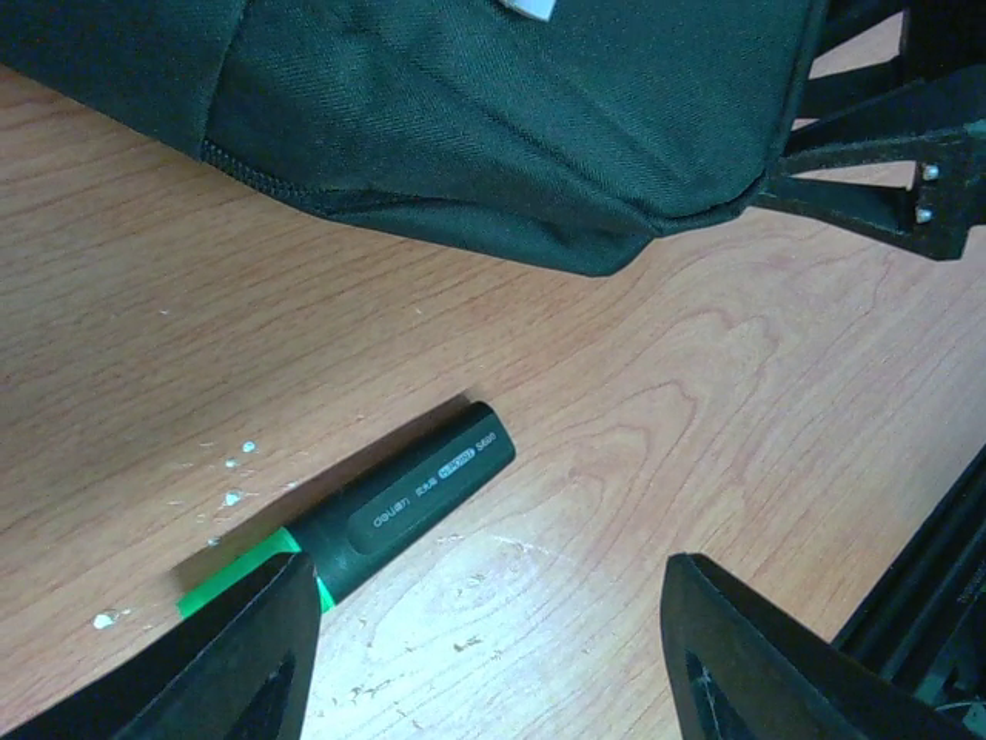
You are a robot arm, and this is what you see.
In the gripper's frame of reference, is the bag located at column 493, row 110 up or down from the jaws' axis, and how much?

up by 6.8 cm

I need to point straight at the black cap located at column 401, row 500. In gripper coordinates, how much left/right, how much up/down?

left by 2.7 cm, down by 3.8 cm

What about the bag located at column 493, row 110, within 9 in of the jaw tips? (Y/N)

Y

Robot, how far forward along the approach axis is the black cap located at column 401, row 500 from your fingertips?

7.4 cm

